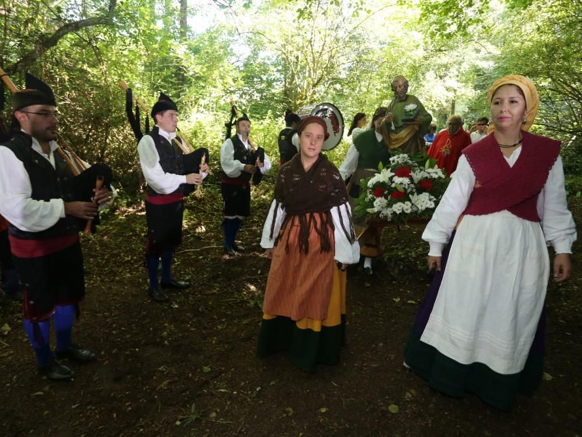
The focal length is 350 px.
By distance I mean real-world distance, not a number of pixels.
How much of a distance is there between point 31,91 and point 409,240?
579 cm

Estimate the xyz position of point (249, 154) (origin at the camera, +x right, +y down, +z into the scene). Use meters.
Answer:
(-0.72, -1.10, 5.99)

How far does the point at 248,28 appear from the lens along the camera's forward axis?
13283 mm

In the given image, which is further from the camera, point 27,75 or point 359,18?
point 359,18

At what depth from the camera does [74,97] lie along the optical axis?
7235mm

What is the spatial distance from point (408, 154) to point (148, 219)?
3593 millimetres

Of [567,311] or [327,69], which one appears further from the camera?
[327,69]

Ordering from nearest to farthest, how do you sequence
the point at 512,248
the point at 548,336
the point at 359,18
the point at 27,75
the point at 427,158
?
the point at 512,248 < the point at 27,75 < the point at 548,336 < the point at 427,158 < the point at 359,18

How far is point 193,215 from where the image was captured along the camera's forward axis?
799 cm

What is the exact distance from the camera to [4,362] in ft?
11.3

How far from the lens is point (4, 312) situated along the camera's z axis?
14.0 ft

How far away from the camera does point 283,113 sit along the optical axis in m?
15.0

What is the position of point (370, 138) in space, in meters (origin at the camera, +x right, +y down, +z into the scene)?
(1.17, -1.17, 5.11)

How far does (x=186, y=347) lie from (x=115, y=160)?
5.82 meters

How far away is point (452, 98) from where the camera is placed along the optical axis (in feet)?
66.1

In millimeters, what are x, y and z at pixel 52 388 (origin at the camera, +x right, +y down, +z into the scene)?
(-2105, 1499, 3100)

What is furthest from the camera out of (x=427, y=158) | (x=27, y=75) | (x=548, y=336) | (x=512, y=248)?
(x=427, y=158)

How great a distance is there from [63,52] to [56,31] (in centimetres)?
59

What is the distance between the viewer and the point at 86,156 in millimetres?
7649

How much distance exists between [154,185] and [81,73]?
4956mm

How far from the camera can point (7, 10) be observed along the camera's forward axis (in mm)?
5862

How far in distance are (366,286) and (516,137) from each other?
118 inches

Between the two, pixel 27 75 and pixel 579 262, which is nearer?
pixel 27 75
